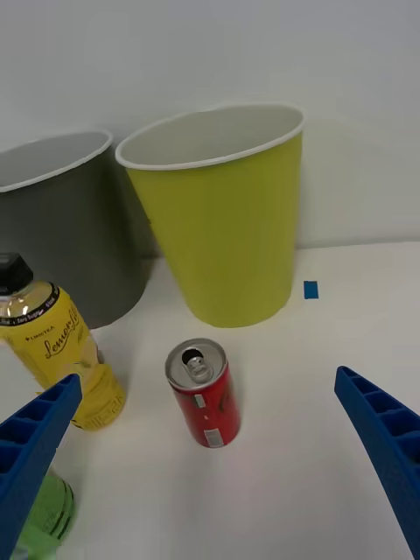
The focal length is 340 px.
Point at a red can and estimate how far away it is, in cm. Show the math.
Pixel: (201, 380)
Edge pixels: (179, 402), (232, 384)
Size in pixels = √((232 − 179)² + (402 − 384)²) = 56 px
True size ≈ 4.7 cm
Depth = focal length × true size ÷ size in pixels = 340 × 4.7 ÷ 56 = 28.5 cm
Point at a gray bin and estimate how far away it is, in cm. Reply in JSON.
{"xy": [72, 213], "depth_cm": 38.3}
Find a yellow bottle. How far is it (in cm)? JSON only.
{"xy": [44, 327], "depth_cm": 28.0}
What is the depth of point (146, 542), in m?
0.280
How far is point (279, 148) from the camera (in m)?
0.307
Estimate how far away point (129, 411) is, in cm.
38.1
